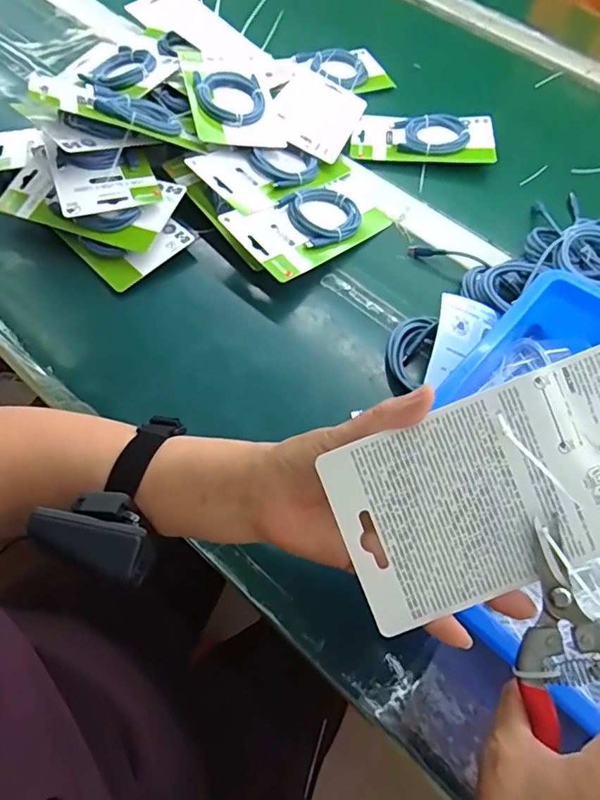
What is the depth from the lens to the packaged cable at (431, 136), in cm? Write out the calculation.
Opposite edges: (350, 138), (494, 141)
True span across the line of sight ≈ 18.6 cm
Span in pixels = √((494 − 350)² + (141 − 138)²) = 144 px
Focal length ≈ 520 px
Distance from the camera = focal length × true span ÷ span in pixels = 520 × 18.6 ÷ 144 = 67.2 cm
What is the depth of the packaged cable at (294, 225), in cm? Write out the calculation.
Opposite edges: (218, 215), (390, 224)
True span across the line of sight ≈ 18.7 cm
Span in pixels = √((390 − 218)² + (224 − 215)²) = 172 px
Distance from the camera = focal length × true span ÷ span in pixels = 520 × 18.7 ÷ 172 = 56.5 cm
